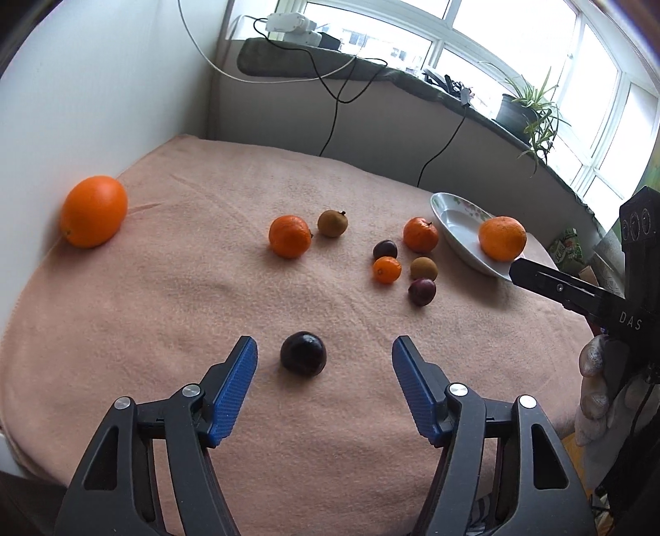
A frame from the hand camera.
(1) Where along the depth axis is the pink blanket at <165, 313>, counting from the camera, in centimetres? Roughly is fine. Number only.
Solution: 15
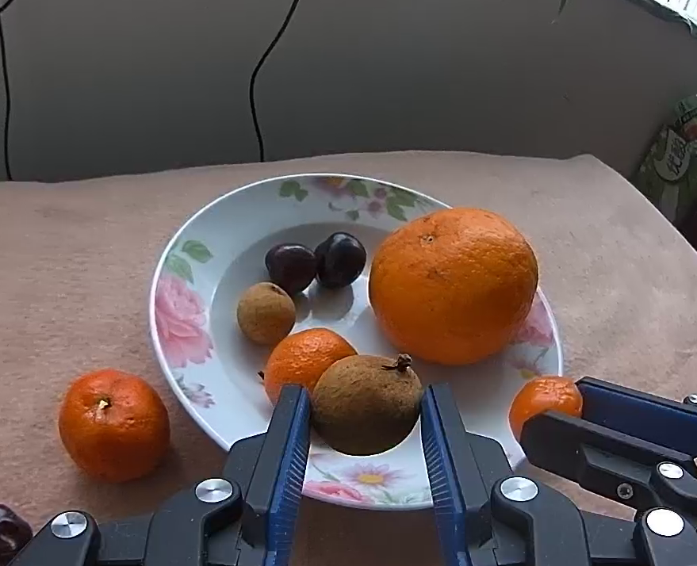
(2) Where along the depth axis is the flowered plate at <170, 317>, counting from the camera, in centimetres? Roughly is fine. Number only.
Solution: 18
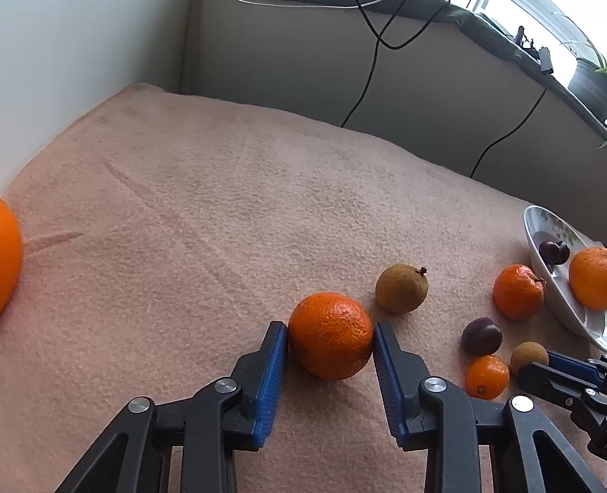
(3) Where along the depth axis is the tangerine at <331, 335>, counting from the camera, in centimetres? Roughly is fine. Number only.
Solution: 11
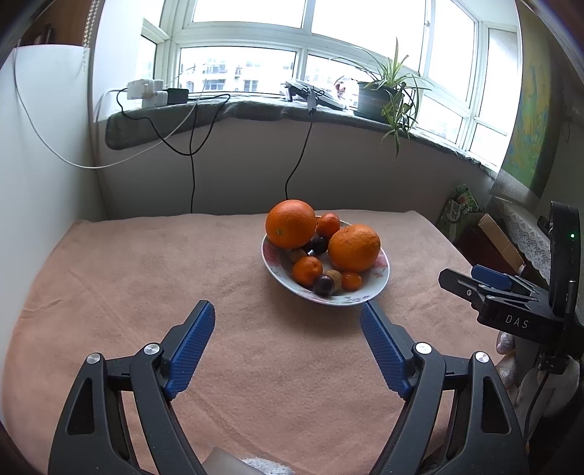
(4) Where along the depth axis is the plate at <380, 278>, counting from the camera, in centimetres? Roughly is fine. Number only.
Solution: 28
